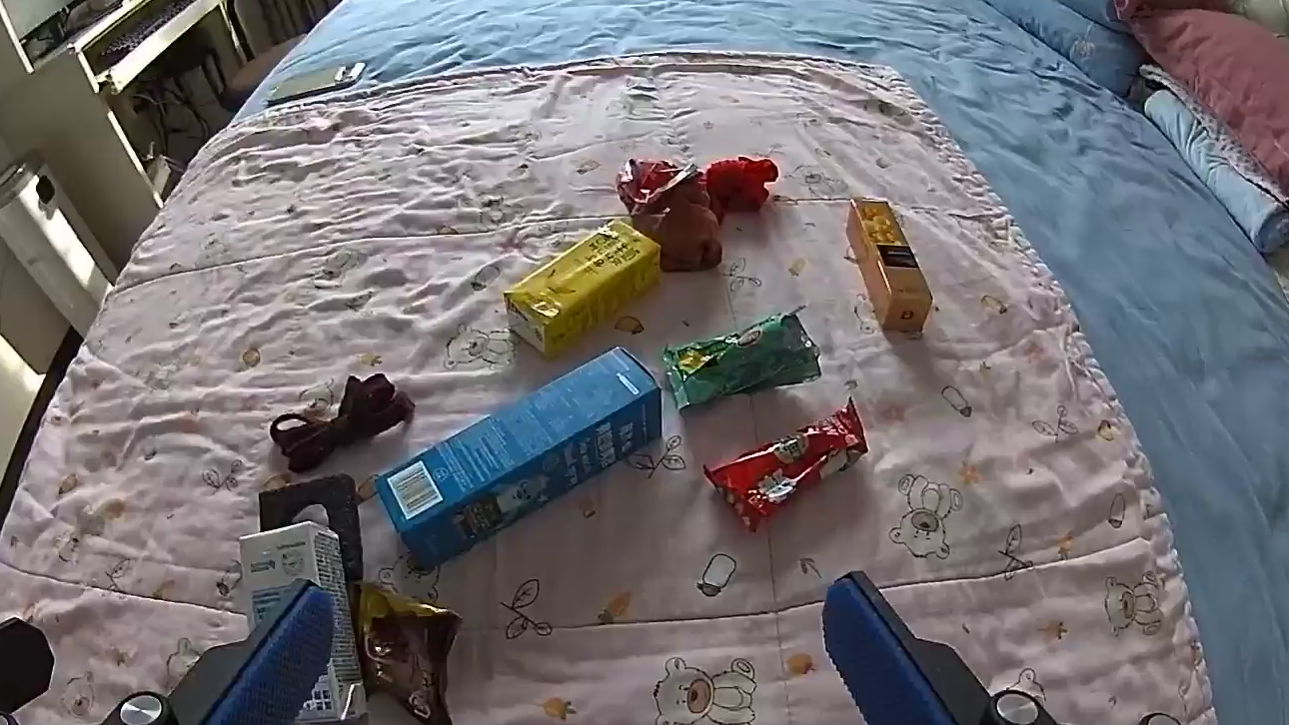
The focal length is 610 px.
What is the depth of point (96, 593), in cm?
34.9
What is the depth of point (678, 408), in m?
0.39
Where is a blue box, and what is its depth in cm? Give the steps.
Position in the image: (559, 435)
Endpoints: (394, 527), (656, 384)
Size in the image = sqrt((656 - 394)^2 + (527 - 384)^2) = 298 px
Actual size: about 17.4 cm
Distance = focal length * actual size / size in the image = 610 * 17.4 / 298 = 35.6 cm
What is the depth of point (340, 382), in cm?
44.6
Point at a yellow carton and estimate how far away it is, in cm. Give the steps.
Position in the image: (615, 264)
Endpoints: (514, 333), (650, 238)
Size in the image = sqrt((650 - 514)^2 + (333 - 238)^2) = 166 px
Actual size: about 12.8 cm
Distance = focal length * actual size / size in the image = 610 * 12.8 / 166 = 47.0 cm
